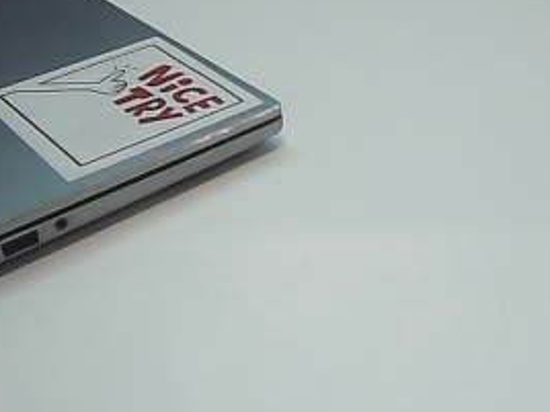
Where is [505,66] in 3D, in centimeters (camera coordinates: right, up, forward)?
(11.2, 6.8, 45.1)

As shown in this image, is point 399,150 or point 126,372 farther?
point 399,150

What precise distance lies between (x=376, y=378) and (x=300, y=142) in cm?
14.6

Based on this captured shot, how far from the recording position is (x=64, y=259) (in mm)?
350

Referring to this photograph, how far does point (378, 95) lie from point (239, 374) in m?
0.19

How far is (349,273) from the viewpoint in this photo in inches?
12.94

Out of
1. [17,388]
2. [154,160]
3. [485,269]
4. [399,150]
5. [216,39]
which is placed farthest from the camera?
[216,39]

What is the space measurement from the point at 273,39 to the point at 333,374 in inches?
9.83

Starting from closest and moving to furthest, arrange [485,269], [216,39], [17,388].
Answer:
[17,388] → [485,269] → [216,39]

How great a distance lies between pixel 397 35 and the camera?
48.9cm

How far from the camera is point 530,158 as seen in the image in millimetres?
381

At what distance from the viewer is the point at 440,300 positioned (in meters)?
0.31

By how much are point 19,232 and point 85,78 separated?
0.354 feet

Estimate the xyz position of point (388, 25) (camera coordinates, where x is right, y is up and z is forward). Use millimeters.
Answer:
(61, 97, 500)

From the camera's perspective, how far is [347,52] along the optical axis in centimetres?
47.7

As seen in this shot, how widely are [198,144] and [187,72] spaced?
2.41 inches

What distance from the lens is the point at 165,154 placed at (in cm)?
37.0

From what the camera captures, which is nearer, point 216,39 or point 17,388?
point 17,388

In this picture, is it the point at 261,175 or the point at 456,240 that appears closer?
the point at 456,240

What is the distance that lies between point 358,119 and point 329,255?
99 mm

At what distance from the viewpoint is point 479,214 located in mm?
353

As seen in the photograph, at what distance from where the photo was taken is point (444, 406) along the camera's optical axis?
275 millimetres

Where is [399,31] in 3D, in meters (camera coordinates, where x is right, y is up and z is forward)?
(0.066, 0.092, 0.491)
